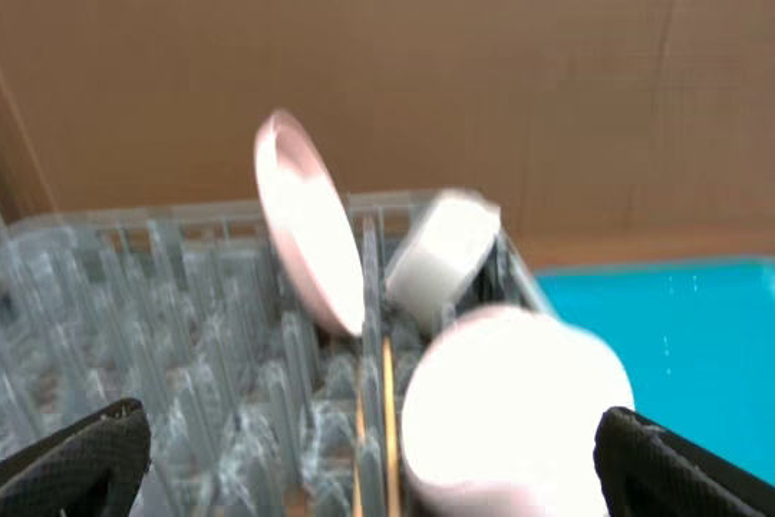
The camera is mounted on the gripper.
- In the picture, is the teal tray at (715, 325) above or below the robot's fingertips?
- Above.
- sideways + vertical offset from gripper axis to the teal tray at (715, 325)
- 30.1 centimetres to the right, 15.9 centimetres down.
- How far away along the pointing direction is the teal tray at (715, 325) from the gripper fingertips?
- 27.0 centimetres.
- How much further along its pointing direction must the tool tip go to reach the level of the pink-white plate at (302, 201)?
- 33.7 centimetres.
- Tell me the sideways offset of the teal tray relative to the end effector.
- 30.1 centimetres to the right.
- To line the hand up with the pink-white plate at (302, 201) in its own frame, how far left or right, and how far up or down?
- 6.6 centimetres to the left, 6.9 centimetres down.
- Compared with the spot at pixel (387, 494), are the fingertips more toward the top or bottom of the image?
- Top.
